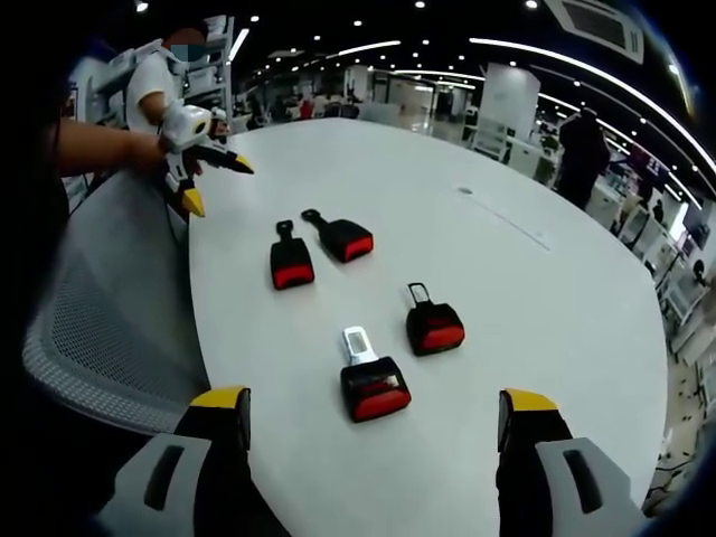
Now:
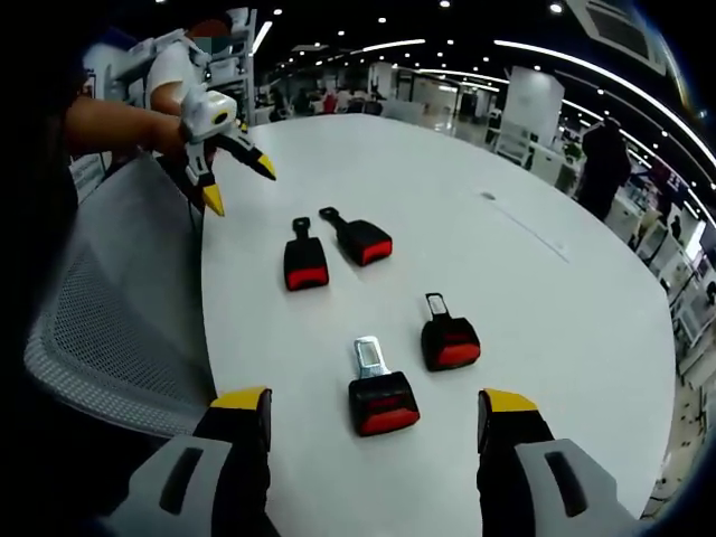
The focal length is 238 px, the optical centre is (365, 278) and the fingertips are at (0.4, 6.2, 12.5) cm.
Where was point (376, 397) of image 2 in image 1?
[367, 383]
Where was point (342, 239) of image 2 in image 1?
[325, 239]
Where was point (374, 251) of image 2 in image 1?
[356, 247]
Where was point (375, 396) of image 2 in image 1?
[366, 381]
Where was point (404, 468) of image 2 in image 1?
[398, 451]
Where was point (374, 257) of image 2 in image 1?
[356, 254]
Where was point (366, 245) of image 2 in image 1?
[348, 242]
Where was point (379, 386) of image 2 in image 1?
[370, 372]
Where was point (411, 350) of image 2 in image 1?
[397, 337]
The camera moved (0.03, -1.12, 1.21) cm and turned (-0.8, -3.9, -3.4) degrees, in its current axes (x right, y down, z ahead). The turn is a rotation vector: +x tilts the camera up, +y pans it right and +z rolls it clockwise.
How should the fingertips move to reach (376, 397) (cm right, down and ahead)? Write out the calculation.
In image 1: (367, 383)
Lens distortion: too large to triangulate
Estimated depth: about 17.0 cm
Right of the camera: about 0.9 cm
Down from the camera: about 9.4 cm
Offset = (right, down, depth) - fingertips = (0.9, 9.4, 17.0) - (0.4, 6.2, 12.5) = (0.5, 3.2, 4.5) cm
If I closed now, would that point be between the fingertips? no
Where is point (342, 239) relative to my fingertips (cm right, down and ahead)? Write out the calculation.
In image 1: (325, 239)
Lens distortion: small
Without the rotation = (325, 239) rotated by (0.8, 3.9, 3.4) degrees = (344, 234)
Parallax in y = 234 - 239 = -5 px, too small to triangulate
Estimated depth: about 31.9 cm
Right of the camera = (x - centre x) * depth / focal length = (342 - 365) * 31.9 / 238 = -3.1 cm
Down from the camera = (y - centre y) * depth / focal length = (239 - 278) * 31.9 / 238 = -5.2 cm
Offset = (right, down, depth) - fingertips = (-3.1, -5.2, 31.9) - (0.4, 6.2, 12.5) = (-3.5, -11.4, 19.4) cm
If I closed now, would that point be between the fingertips? no
